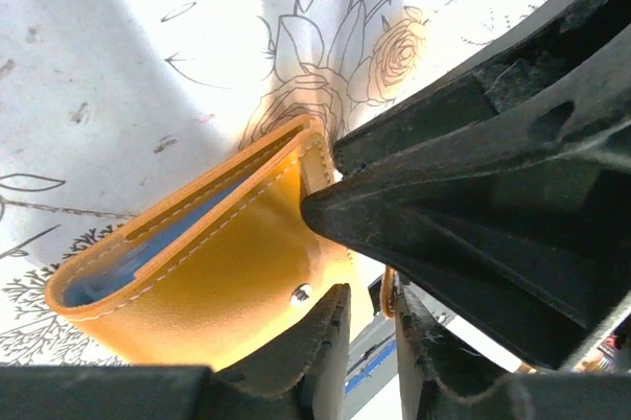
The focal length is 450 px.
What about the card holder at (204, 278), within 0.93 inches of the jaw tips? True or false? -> false
